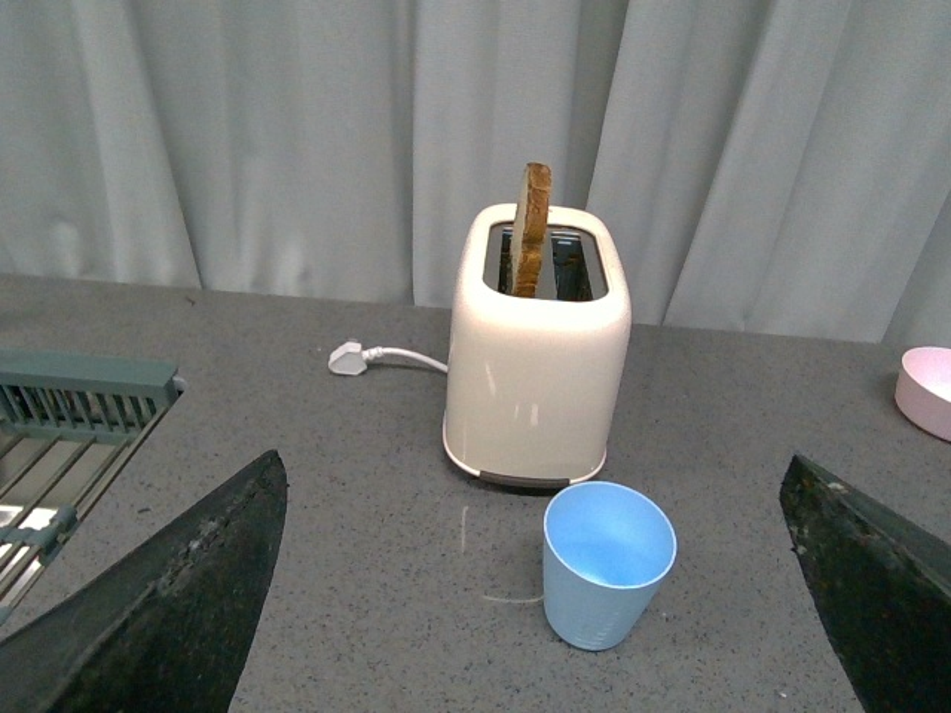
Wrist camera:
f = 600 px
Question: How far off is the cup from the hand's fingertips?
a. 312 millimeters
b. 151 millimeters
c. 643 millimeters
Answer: a

